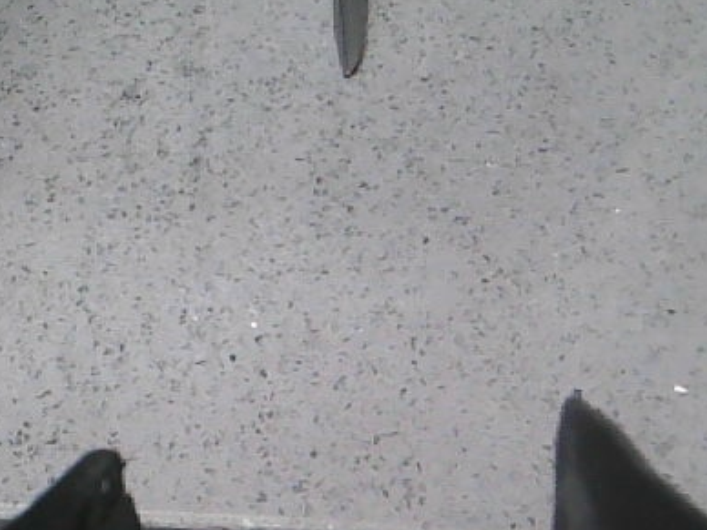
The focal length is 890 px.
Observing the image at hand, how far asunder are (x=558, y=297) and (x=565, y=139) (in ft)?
0.209

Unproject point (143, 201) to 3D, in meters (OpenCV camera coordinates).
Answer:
(-0.067, -0.020, 0.286)

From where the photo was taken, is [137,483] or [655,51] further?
[655,51]

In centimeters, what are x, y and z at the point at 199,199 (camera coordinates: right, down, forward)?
(-5.0, -2.1, 28.8)

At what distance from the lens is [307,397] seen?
0.849 ft

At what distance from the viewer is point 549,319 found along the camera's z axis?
0.918 ft

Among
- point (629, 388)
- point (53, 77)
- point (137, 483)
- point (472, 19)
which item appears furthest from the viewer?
point (472, 19)

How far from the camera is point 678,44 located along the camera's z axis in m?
0.344

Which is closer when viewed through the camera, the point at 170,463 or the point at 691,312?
the point at 170,463

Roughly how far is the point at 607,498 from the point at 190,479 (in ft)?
0.547

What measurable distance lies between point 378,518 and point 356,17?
183mm

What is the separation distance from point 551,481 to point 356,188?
11.0 cm

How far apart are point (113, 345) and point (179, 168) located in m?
0.065

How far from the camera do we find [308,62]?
322 millimetres

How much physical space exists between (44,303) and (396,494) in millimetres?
117

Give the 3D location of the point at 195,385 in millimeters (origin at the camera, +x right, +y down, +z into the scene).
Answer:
(-45, 35, 257)

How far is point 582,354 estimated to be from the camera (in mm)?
275

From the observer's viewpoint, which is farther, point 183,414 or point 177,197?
point 177,197

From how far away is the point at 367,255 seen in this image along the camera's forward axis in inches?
11.20

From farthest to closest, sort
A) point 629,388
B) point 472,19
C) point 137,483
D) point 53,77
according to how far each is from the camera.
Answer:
point 472,19 > point 53,77 > point 629,388 > point 137,483

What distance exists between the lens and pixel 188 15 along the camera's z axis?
326 millimetres

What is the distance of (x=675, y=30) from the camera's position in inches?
13.71

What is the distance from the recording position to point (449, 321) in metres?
0.276
